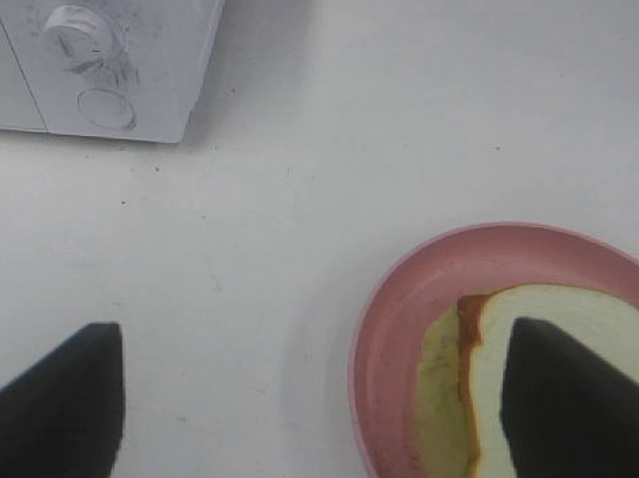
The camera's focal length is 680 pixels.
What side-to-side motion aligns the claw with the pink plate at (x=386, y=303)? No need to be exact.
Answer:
Compared with the fingertips, the pink plate at (x=386, y=303) sits off to the side by 0.05 metres to the right.
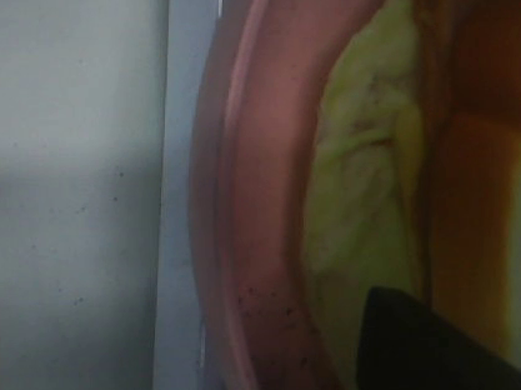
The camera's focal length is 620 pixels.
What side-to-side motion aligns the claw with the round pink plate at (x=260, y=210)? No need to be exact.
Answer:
Compared with the fingertips, the round pink plate at (x=260, y=210) sits off to the side by 0.02 metres to the right.
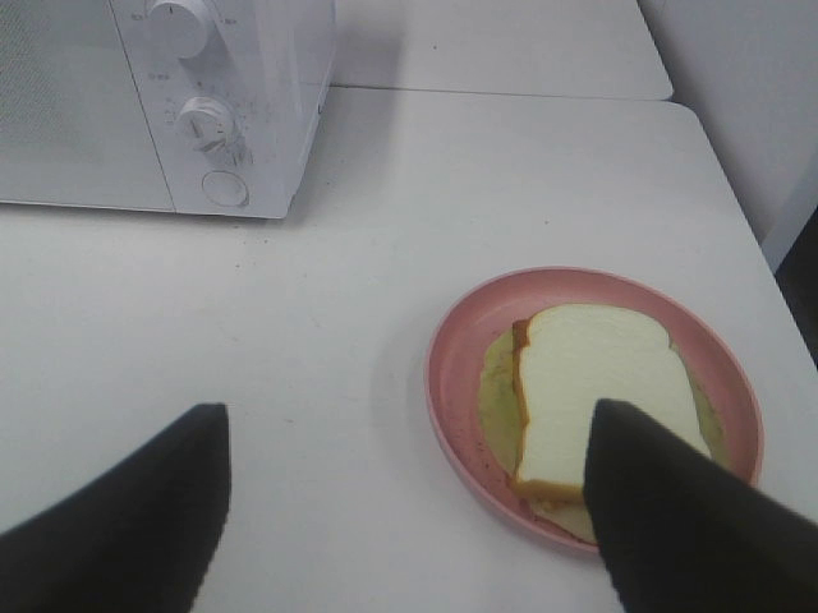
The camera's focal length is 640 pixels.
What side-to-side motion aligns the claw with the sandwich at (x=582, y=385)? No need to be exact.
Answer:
Compared with the fingertips, the sandwich at (x=582, y=385) sits off to the side by 0.11 metres to the right.
